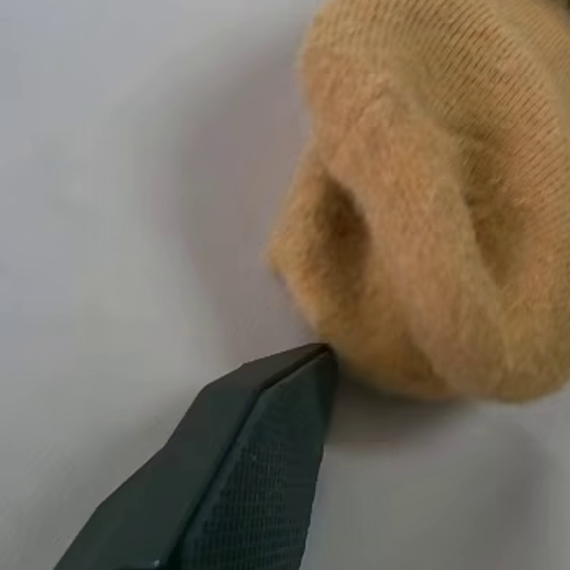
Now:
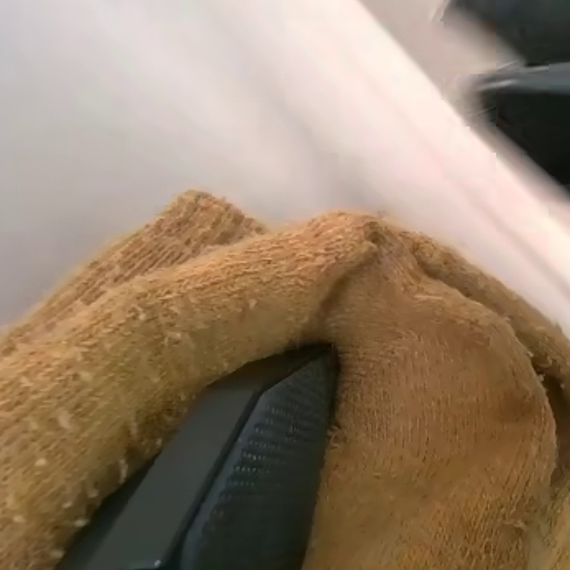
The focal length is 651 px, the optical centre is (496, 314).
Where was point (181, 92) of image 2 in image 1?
out of view
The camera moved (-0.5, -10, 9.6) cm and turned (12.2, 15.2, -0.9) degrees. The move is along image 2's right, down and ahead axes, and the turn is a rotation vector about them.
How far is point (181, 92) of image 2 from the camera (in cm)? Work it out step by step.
Match in image 1: out of view, so can't triangulate
Estimated depth ≈ 13.3 cm
